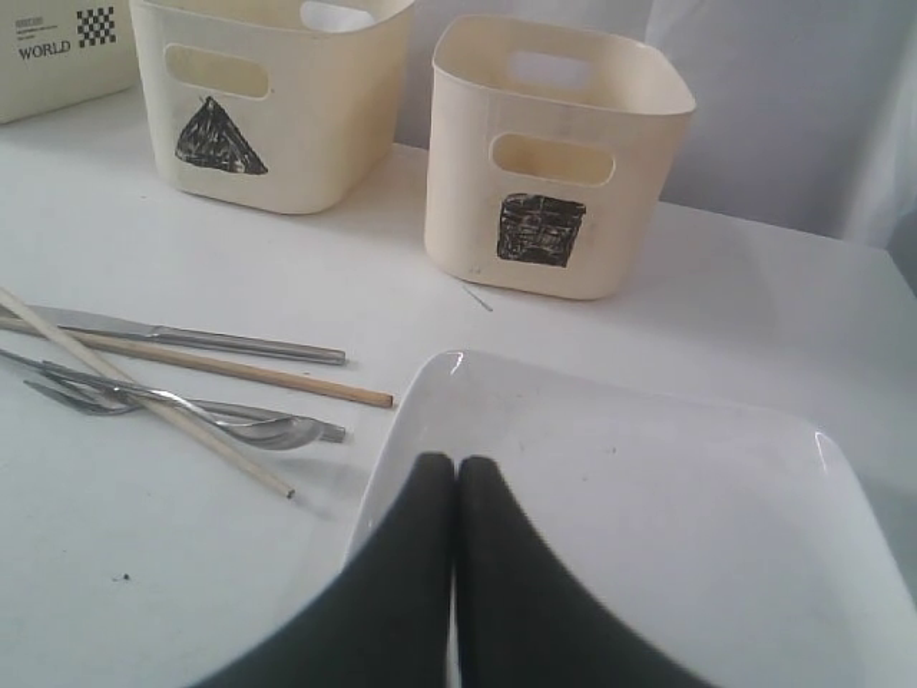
### For alignment with the plate at (x=644, y=518), what lateral step should the arm take? Report lengths in millimetres.
95 right

### How much more forward travel do the fingers need to be level with the plate at (x=644, y=518)? Report lengths in millimetres. Leave out the unit.
192

